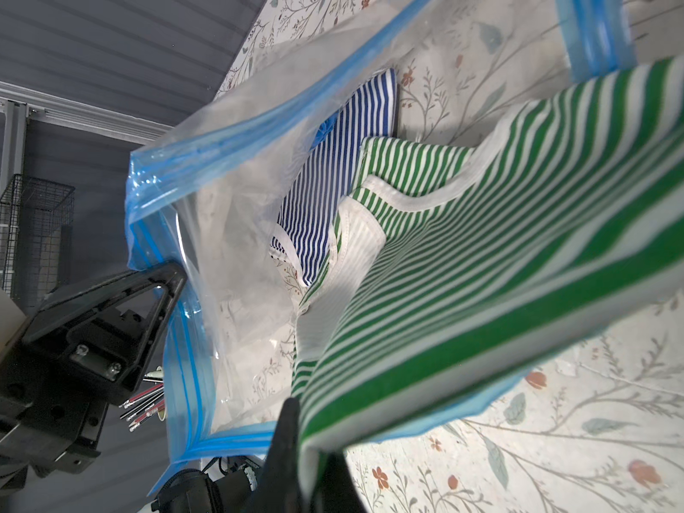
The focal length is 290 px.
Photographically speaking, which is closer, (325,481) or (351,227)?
(325,481)

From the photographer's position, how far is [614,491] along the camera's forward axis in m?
0.183

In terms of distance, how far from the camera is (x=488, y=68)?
0.749ft

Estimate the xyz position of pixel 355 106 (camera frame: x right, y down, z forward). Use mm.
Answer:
(12, -147, 303)

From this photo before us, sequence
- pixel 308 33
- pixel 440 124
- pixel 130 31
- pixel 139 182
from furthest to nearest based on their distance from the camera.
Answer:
pixel 130 31 → pixel 308 33 → pixel 440 124 → pixel 139 182

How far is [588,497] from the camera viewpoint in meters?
0.190

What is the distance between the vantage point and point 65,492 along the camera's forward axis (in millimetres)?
504

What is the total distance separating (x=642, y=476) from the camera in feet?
0.575

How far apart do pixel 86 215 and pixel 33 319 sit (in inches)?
25.01

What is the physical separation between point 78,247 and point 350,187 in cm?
66.0

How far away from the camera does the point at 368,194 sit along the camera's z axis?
268mm

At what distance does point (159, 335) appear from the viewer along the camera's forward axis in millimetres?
172

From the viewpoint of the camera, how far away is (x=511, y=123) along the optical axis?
182 mm

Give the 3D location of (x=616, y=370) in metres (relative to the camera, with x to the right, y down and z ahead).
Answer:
(0.151, 0.059, 0.181)

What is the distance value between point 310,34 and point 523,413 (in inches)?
17.50

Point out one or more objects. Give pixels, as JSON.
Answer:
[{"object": "vacuum bag", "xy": [222, 142]}]

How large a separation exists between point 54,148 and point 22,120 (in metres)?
0.071

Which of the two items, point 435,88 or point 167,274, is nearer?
point 167,274
